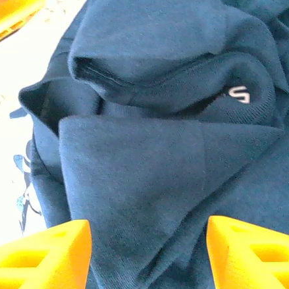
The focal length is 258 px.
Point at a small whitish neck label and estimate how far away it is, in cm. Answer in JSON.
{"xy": [238, 94], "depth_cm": 14.7}
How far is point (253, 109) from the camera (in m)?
0.137
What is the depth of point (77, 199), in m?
0.121
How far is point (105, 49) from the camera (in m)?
0.135
